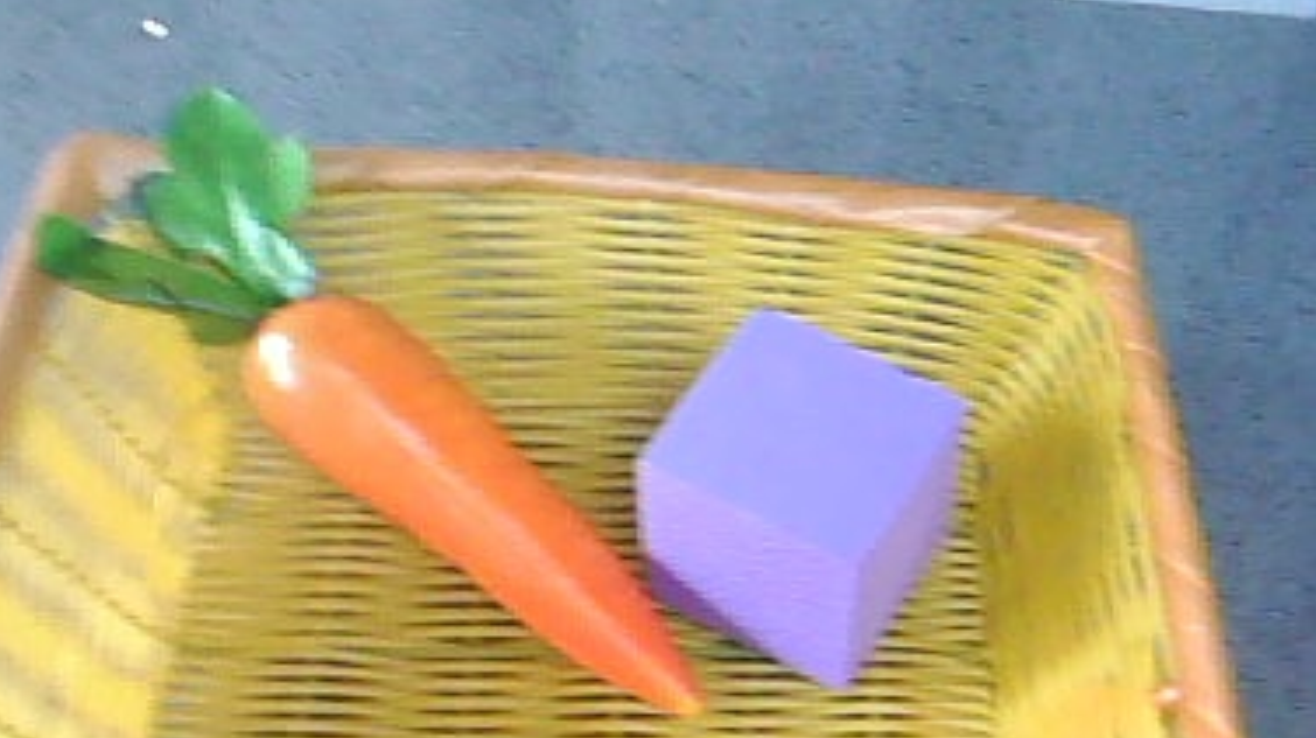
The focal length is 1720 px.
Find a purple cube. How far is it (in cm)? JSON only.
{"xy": [799, 473], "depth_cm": 40.8}
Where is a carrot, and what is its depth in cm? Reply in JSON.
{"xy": [341, 379], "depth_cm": 42.1}
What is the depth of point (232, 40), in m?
0.576
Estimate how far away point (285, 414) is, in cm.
42.6
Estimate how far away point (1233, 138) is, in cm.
59.5
